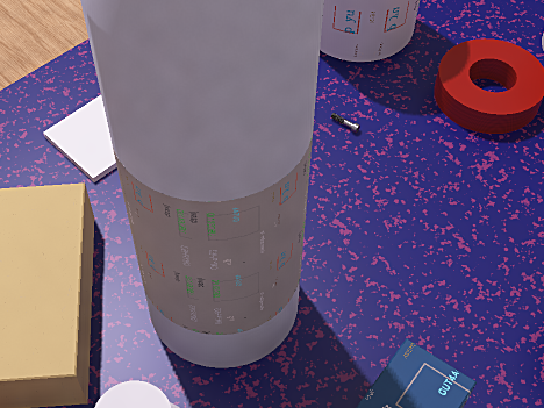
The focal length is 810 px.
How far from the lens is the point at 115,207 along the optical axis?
516 millimetres

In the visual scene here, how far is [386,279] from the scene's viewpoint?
487 mm

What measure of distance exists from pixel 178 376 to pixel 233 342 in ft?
0.14

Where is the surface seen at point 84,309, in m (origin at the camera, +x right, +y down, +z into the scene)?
(-0.104, 0.059, 0.446)

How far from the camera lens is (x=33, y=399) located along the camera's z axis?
1.394 feet

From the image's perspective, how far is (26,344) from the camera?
41.6 cm

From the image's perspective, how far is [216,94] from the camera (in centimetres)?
27.8

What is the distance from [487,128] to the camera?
553mm

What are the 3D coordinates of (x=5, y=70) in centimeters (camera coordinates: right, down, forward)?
(-54.3, -27.2, 163.8)

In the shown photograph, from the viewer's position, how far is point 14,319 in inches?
16.72

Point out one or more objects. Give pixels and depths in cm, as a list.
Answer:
- box (9, 301): 43.1 cm

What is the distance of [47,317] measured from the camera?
0.43 m
